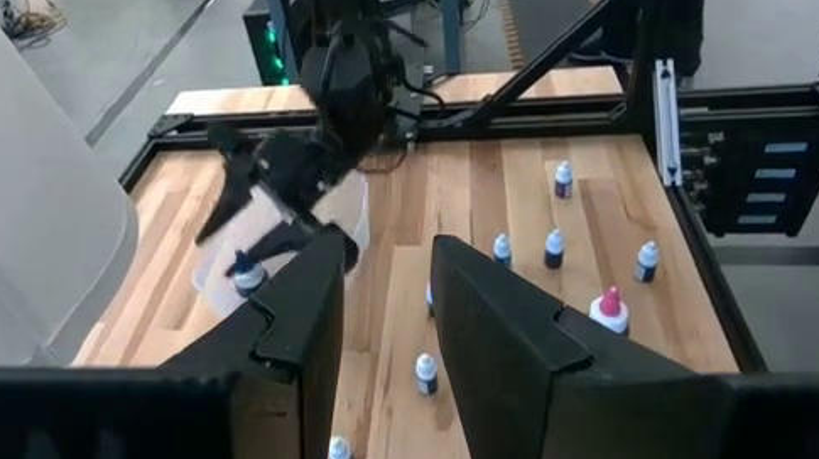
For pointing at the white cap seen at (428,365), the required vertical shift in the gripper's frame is down.
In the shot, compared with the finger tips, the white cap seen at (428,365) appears lower.
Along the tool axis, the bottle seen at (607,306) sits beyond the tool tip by 28 cm.
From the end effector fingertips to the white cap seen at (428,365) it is 42 cm.
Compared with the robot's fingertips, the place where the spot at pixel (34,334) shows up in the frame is lower.
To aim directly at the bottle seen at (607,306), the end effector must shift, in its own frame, down.
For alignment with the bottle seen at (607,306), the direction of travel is right.
